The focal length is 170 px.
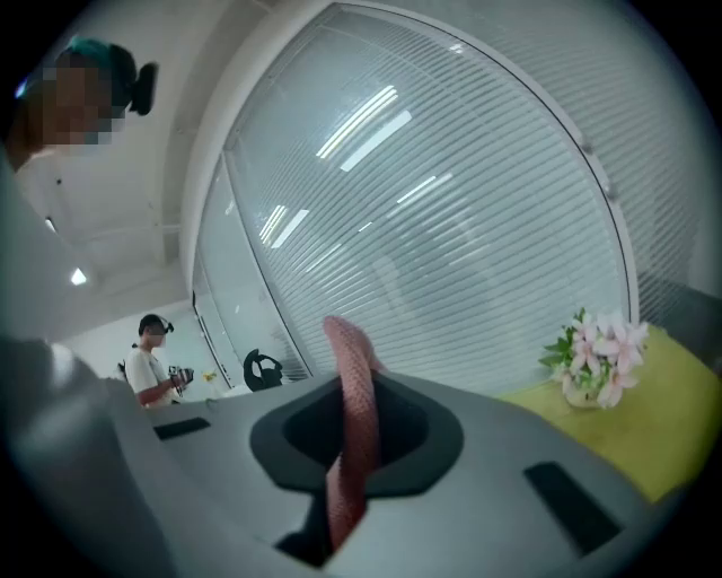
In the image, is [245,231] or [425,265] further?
[245,231]

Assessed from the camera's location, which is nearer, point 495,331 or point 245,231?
point 495,331

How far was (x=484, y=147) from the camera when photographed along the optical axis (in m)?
0.247

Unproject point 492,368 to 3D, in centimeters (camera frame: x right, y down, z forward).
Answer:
(32.5, 20.4, 33.4)

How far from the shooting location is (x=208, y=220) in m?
1.001

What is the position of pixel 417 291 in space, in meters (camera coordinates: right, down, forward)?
(0.138, 0.014, 0.399)

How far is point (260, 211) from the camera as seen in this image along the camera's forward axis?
63.4 cm

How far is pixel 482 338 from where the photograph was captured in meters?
0.339

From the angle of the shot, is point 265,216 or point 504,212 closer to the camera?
point 504,212

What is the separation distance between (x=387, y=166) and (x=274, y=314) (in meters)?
0.706

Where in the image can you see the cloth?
(351, 373)

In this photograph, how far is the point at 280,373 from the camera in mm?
669

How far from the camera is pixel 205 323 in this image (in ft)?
5.848

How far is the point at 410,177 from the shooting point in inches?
13.50

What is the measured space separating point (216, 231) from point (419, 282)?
4.284 feet

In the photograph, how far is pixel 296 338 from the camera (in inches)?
26.82

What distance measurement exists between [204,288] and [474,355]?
7.056ft

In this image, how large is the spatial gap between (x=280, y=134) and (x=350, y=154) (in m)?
0.383
